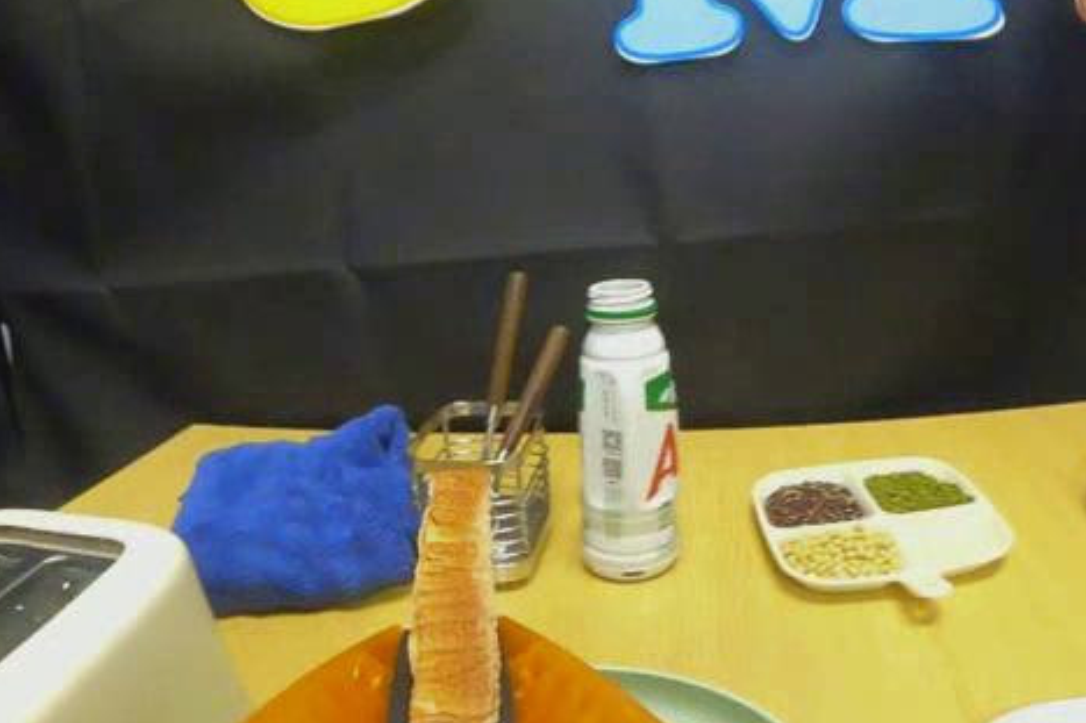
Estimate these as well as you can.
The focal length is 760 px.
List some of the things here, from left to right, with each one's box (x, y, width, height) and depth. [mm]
1. blue cloth: [174, 407, 242, 209], 463 mm
2. metal wire basket: [412, 400, 139, 188], 542 mm
3. white bottle: [579, 279, 100, 302], 422 mm
4. white plastic lid: [586, 279, 72, 42], 425 mm
5. white divided tray: [751, 456, 263, 141], 389 mm

